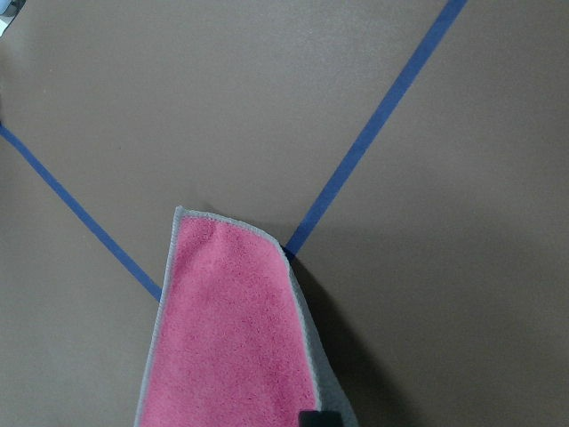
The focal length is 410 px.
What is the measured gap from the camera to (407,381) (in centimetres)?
25.3

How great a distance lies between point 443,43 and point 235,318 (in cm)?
23.3

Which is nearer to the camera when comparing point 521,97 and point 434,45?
point 521,97

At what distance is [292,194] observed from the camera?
0.295 metres

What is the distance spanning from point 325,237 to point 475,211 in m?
0.095

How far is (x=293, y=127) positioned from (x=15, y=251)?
333 millimetres

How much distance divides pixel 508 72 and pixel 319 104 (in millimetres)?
118

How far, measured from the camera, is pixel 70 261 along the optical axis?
0.392 metres

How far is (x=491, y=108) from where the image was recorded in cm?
24.3

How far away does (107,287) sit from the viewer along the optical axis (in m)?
0.370

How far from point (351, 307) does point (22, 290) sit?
34.8 centimetres

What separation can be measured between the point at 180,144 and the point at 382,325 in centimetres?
21.3

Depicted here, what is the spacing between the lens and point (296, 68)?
30.0 cm

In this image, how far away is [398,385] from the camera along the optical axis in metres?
0.255

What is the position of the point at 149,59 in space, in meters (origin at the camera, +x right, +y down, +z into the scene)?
(-0.119, -0.135, 0.362)

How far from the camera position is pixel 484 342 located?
0.237m

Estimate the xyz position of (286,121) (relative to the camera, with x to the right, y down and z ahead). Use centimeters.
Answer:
(0.1, -6.6, 30.1)

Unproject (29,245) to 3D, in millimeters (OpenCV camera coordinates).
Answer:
(-261, 34, 419)

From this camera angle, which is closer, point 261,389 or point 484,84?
point 484,84

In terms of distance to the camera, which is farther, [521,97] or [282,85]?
[282,85]

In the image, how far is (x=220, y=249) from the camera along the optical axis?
31.0cm

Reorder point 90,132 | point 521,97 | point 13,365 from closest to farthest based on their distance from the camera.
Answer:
point 521,97 → point 90,132 → point 13,365

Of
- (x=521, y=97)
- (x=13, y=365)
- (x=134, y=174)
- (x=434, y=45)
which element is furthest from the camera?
(x=13, y=365)
